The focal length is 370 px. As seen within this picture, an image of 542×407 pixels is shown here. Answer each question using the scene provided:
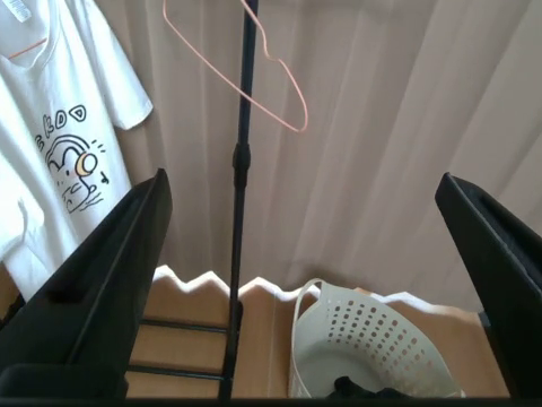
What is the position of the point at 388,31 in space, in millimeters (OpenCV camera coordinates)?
(248, -361, 754)

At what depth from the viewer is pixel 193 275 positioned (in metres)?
1.373

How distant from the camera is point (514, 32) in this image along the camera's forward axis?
73.4 centimetres

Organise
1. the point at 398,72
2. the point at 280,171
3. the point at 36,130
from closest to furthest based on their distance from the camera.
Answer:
the point at 36,130, the point at 398,72, the point at 280,171

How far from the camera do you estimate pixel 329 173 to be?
1.030 metres

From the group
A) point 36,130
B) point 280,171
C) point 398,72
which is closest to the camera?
point 36,130

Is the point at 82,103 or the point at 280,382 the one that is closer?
the point at 82,103

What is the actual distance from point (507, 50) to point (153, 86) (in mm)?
796

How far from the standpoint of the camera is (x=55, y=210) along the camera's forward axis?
0.630 m

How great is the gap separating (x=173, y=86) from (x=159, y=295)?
79.4 centimetres

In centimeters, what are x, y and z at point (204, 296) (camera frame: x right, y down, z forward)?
(-24.5, 34.7, 135.8)

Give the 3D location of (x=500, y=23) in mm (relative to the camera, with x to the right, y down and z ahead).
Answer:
(470, -369, 725)

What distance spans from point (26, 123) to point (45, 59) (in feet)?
0.422

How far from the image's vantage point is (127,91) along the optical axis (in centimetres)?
81.8

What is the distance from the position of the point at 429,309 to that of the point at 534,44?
1014mm

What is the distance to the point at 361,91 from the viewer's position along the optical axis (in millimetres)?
850

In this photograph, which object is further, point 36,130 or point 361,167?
point 361,167

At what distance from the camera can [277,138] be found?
971mm

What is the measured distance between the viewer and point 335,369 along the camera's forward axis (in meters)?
1.189

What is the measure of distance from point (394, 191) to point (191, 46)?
666 mm

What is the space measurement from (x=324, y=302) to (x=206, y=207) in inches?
18.44

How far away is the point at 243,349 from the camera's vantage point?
3.994 ft

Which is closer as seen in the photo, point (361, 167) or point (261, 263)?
point (361, 167)
